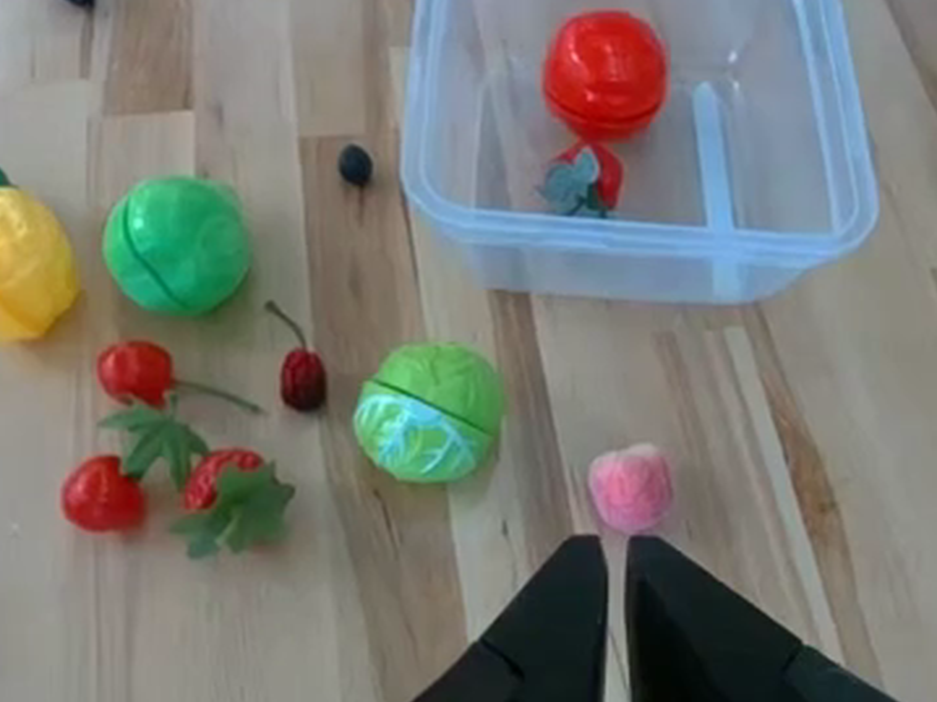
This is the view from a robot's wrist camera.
Is the plain green ball at [178, 244] lost if only the right half of the frame is kept?
yes

To crop the strawberry at [585, 178] out of this picture while leaving the light green striped ball at [429, 411] in, which edge, right or left, should the crop come from?
right

In image coordinates where x increases rightward, what sign, positive or negative, does the horizontal displacement from the round red fruit at [601, 71] to the plain green ball at [178, 244] have?
negative

Would telling the robot to swing its gripper leftward in the camera frame send it toward it or away from it, with respect to the light green striped ball at [429, 411]?
toward it

